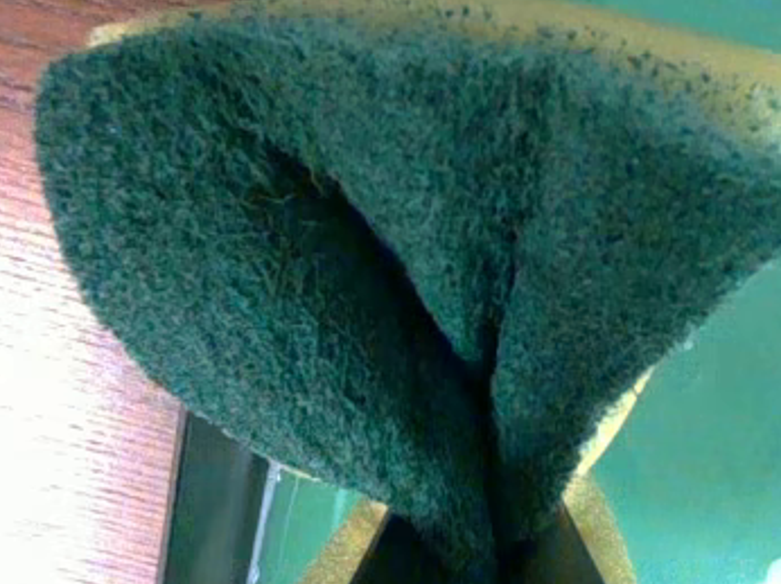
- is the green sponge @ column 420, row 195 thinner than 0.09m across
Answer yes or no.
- yes
